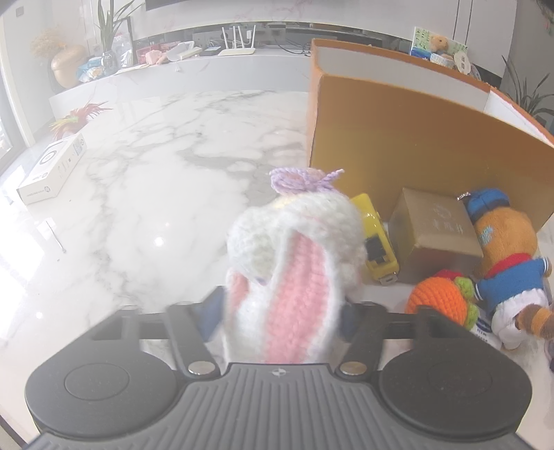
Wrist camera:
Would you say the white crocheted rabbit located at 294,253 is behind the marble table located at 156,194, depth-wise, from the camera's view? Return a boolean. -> False
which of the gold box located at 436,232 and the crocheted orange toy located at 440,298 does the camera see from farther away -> The gold box
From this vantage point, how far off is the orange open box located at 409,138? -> Around 14.8 centimetres
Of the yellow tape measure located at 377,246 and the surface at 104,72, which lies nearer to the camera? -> The yellow tape measure located at 377,246
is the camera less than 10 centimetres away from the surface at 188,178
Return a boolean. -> False
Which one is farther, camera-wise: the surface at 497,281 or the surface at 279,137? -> The surface at 279,137
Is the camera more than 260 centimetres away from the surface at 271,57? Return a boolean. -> False
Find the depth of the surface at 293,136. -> Around 30.4 centimetres
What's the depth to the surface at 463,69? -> Around 102.7 centimetres
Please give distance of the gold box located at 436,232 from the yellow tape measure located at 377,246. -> Around 4.4 centimetres
